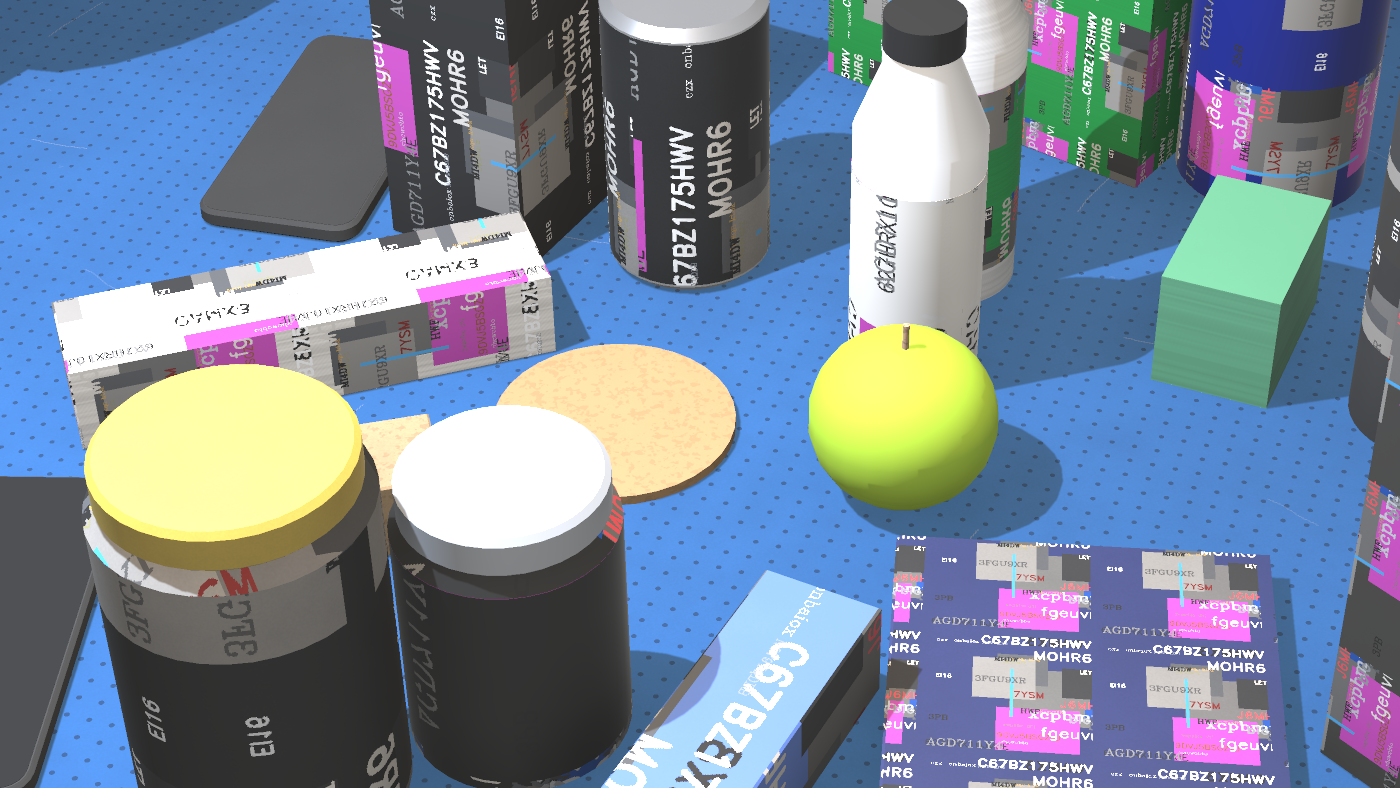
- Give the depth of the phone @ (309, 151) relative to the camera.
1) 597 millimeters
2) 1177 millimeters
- 2)
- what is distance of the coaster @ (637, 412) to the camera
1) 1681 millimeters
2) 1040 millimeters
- 2)
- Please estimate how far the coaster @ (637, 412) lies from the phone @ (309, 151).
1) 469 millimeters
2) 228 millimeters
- 2)
